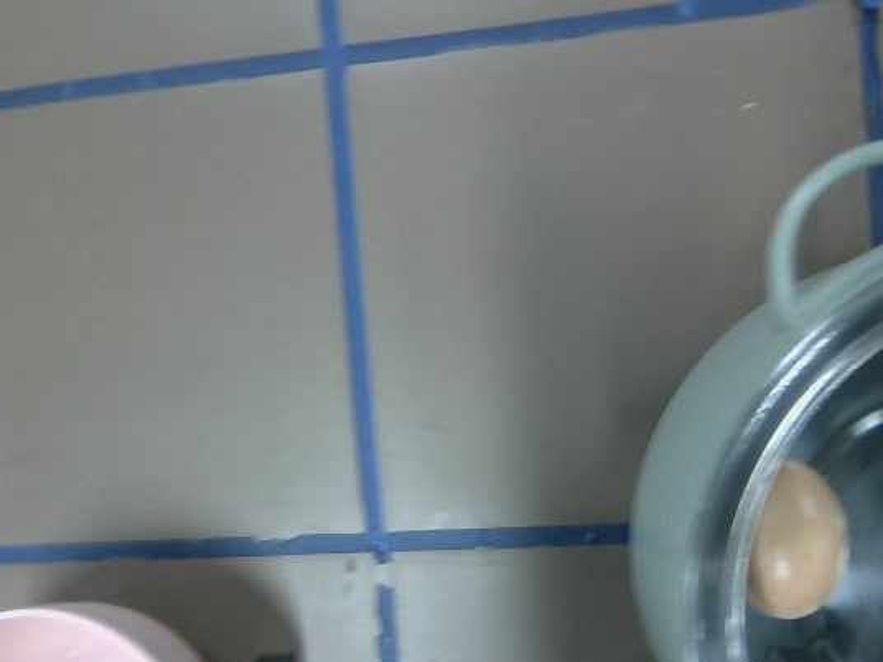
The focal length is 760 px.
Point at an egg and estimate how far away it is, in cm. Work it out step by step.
Location: (799, 552)
Edge pixels: (782, 618), (818, 474)
Apparent size = √((818 − 782)² + (618 − 474)²) = 148 px
Physical size ≈ 6.0 cm
Distance = focal length × physical size ÷ apparent size = 760 × 6.0 ÷ 148 = 30.8 cm
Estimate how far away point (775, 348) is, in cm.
25.7
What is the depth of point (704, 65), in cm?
38.9
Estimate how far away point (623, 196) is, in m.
0.397
